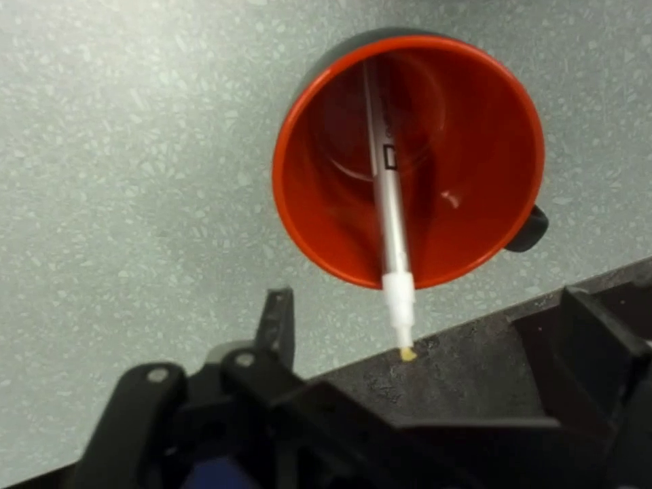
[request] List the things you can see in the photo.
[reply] A mug with a pen-like marker in it sits on a speckled surface, with parts of a black gripper at the bottom edge.
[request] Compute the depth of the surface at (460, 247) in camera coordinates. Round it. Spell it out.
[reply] Nineteen centimetres
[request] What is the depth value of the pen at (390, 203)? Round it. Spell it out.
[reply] Nineteen centimetres
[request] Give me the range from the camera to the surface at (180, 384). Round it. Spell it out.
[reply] Eleven centimetres
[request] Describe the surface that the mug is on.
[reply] It is a pale grey-green surface with a speckled pattern.
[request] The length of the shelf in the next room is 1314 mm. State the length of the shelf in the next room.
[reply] The shelf in the next room is 1314 mm long.
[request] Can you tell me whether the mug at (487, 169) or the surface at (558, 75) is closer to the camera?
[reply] The mug at (487, 169)
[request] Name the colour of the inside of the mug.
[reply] Red-orange
